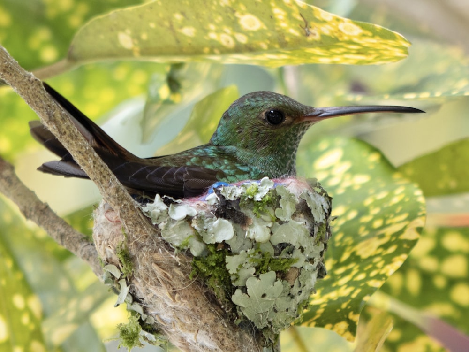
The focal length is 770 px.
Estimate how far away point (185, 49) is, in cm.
13.6
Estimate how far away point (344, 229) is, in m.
0.137
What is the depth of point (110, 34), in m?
0.139
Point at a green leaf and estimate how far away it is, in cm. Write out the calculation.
Pixel: (360, 227)
Edges: (350, 339), (367, 144)
Span in pixels = √((367 − 350)² + (339 − 144)²) = 196 px
Actual span ≈ 3.4 cm
Depth = focal length × actual span / span in pixels = 770 × 3.4 / 196 = 13.4 cm
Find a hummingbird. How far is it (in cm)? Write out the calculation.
Pixel: (207, 164)
Edges: (41, 167), (420, 110)
Span in pixels = √((420 − 41)² + (167 − 110)²) = 383 px
Actual span ≈ 6.9 cm
Depth = focal length × actual span / span in pixels = 770 × 6.9 / 383 = 13.9 cm
